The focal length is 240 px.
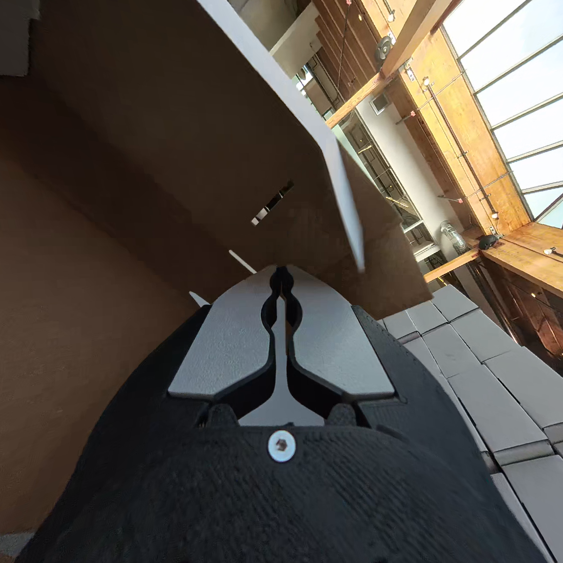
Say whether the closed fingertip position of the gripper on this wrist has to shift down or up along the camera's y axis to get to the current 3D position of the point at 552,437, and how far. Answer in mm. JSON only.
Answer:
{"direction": "down", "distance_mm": 172}

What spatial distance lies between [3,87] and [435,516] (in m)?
0.251

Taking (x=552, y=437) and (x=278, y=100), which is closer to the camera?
(x=278, y=100)

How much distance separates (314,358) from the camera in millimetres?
74

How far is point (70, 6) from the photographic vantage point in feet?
0.368

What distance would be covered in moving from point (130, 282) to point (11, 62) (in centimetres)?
13.2

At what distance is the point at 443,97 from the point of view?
4992mm

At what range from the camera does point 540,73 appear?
408.5 cm

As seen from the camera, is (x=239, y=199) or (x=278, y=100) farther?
(x=239, y=199)

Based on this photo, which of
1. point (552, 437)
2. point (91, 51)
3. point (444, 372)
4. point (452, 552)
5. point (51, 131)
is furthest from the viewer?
point (444, 372)

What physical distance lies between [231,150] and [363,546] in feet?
0.512

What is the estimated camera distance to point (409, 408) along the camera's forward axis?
2.38 inches

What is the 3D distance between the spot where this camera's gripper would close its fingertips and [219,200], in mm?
63

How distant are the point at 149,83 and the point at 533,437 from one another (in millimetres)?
447

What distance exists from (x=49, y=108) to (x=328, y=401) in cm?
22.1

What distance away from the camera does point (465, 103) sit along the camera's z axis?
4.983m

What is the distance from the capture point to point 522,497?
23.5 centimetres

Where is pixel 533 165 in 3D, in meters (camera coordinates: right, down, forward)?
(5.332, -2.447, 4.997)

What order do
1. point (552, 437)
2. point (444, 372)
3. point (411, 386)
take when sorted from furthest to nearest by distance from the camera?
point (444, 372), point (552, 437), point (411, 386)

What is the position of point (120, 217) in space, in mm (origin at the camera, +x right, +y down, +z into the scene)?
(-109, -43, 161)

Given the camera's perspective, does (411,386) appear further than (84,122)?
No

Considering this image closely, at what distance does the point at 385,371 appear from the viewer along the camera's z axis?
7.0cm

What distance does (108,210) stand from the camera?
15.8 centimetres

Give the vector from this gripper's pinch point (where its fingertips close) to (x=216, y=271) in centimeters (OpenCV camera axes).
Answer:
(-5.0, 0.0, 3.3)

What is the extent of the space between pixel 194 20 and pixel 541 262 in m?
6.776

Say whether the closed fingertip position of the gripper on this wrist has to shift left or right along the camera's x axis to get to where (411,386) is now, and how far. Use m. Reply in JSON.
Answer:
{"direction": "right", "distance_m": 0.036}

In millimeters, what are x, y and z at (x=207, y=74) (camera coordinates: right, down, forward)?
(-34, -94, 108)
